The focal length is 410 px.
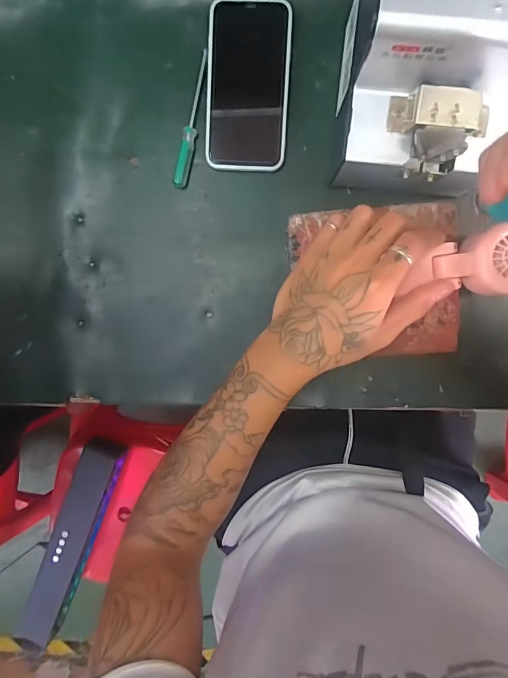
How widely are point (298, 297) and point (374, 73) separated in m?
0.173

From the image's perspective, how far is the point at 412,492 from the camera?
0.502m

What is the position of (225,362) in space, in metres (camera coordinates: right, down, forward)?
(-0.029, 0.024, 0.421)

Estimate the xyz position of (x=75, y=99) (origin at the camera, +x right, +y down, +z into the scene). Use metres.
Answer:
(-0.173, -0.231, 0.400)

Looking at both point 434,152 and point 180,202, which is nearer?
point 434,152

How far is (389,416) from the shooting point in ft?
1.729

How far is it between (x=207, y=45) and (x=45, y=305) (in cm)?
29.2

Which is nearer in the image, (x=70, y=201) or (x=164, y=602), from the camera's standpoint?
(x=164, y=602)

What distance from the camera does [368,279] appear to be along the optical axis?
0.989 feet

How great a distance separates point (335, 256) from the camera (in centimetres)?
32.1

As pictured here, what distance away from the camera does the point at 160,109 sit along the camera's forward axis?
396 millimetres

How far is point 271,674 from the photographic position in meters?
0.287

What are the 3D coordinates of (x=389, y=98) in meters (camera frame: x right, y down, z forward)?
(0.101, -0.180, 0.310)

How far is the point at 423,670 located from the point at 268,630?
0.113 metres

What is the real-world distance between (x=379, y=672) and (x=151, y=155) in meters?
0.460

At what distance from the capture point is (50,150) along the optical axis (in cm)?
39.8

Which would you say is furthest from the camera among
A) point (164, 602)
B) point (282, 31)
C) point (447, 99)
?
point (282, 31)

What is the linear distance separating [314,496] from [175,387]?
0.224m

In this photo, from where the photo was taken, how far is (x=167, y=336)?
0.424m

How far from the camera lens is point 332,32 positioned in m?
0.375

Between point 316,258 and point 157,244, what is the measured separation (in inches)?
6.74

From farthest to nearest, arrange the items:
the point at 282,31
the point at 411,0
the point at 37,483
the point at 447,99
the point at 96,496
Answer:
the point at 37,483
the point at 96,496
the point at 282,31
the point at 447,99
the point at 411,0

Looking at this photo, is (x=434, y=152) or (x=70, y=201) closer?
(x=434, y=152)
